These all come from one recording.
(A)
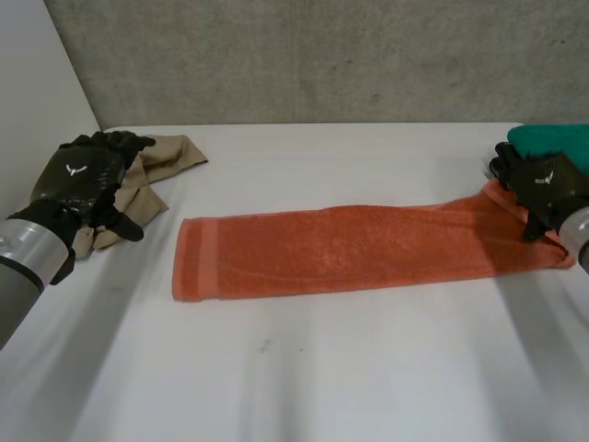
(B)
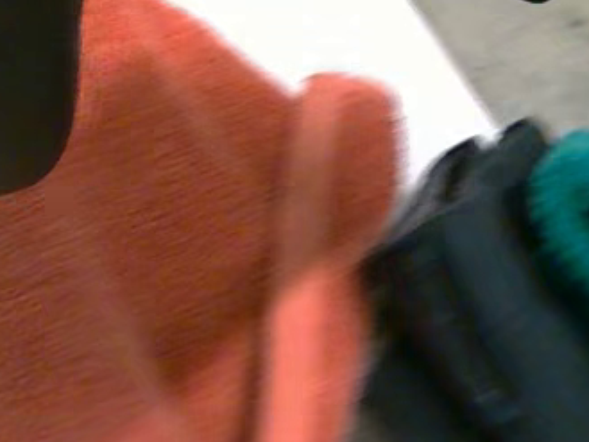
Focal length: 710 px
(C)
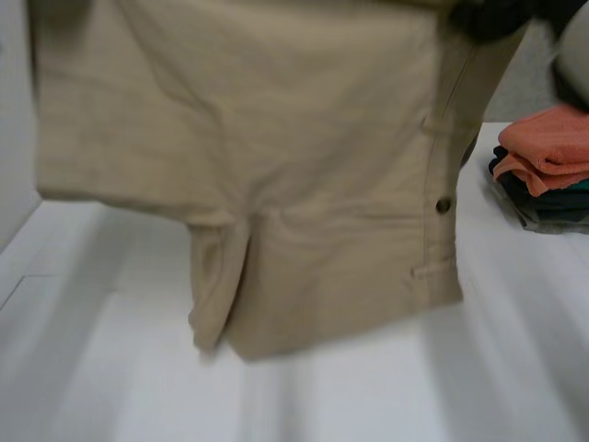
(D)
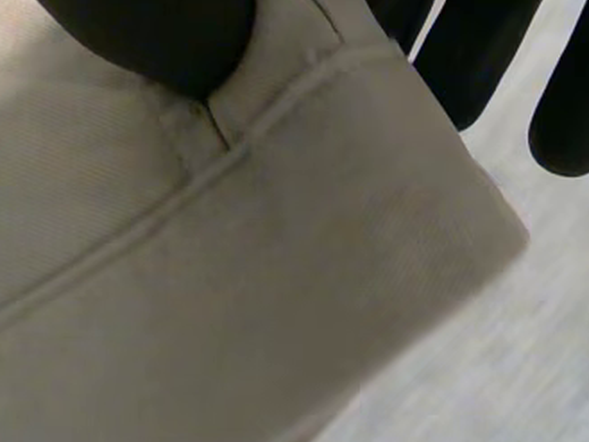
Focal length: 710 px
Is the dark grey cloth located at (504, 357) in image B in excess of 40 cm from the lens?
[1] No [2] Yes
[1] No

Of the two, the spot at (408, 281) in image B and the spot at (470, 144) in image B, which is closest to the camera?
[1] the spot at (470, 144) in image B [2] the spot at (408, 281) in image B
[2] the spot at (408, 281) in image B

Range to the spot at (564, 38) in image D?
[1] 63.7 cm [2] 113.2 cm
[1] 63.7 cm

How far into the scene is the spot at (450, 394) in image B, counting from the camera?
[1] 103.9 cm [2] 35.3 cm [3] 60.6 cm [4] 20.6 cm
[4] 20.6 cm

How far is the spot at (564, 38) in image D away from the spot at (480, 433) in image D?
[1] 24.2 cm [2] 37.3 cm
[2] 37.3 cm

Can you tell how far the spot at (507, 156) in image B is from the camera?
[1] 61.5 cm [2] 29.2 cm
[2] 29.2 cm

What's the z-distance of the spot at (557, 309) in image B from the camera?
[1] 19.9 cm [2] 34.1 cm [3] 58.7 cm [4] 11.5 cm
[1] 19.9 cm

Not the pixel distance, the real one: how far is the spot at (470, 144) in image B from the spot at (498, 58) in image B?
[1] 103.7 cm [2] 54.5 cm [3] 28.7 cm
[3] 28.7 cm

